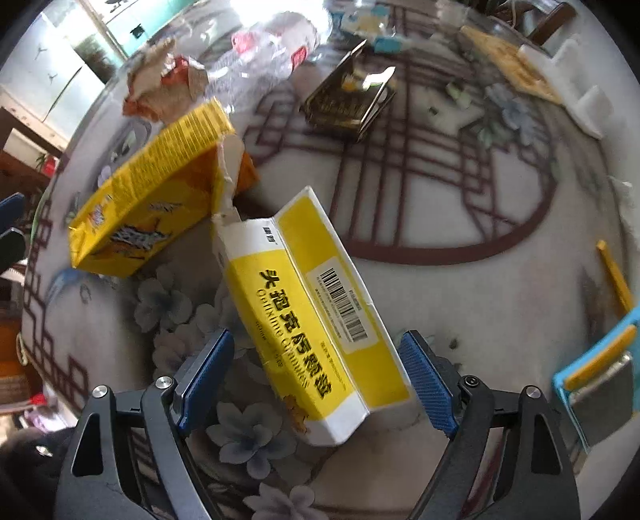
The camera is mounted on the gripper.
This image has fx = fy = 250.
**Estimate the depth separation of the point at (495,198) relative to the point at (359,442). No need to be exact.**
Relative to the camera, the point at (495,198) is deeper than the point at (359,442) by 22 mm.

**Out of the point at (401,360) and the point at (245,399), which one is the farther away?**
Checking the point at (401,360) against the point at (245,399), the farther from the camera turns out to be the point at (245,399).

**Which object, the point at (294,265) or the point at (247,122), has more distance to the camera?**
In this photo, of the point at (294,265) and the point at (247,122), the more distant one is the point at (247,122).

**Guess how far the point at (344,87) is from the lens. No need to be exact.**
Seen from the camera, the point at (344,87) lies at a depth of 148 mm.

